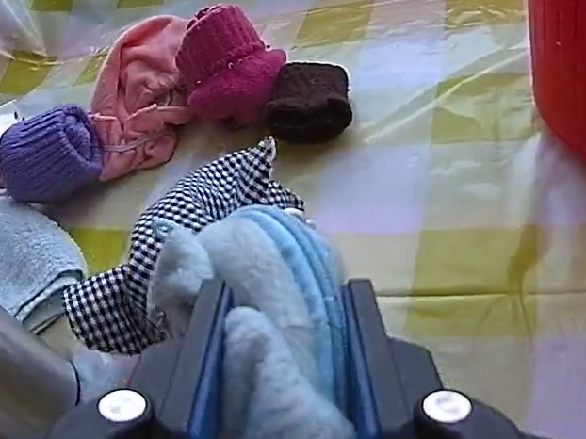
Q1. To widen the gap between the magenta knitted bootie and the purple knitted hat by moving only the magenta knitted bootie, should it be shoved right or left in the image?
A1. right

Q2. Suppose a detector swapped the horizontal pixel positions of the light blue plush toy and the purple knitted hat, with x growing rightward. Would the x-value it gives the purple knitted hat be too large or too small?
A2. too large

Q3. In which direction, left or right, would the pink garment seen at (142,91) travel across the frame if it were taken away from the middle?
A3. left

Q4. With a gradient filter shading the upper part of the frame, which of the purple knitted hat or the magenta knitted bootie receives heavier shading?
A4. the magenta knitted bootie

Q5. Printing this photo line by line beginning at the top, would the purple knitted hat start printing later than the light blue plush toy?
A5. no

